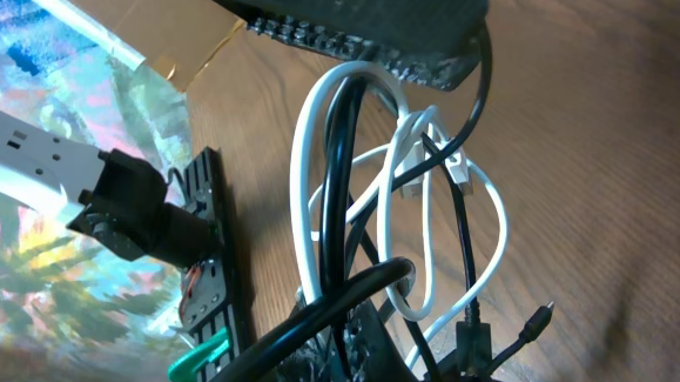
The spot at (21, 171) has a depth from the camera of 29.6 cm.
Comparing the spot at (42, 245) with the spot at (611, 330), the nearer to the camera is the spot at (611, 330).
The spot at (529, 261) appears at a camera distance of 24.7 cm.
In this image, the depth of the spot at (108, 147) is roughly 88.7 cm.
